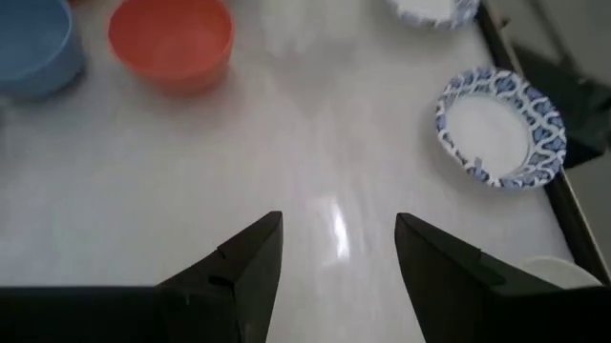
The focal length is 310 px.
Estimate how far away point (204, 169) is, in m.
0.400
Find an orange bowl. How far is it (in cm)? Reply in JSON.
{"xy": [170, 34], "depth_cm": 44.2}
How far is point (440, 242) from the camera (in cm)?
7.9
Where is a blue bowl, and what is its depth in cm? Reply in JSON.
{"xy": [41, 50], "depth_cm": 39.7}
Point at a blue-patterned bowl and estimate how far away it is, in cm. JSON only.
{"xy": [487, 81], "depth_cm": 45.3}
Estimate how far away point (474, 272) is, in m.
0.063
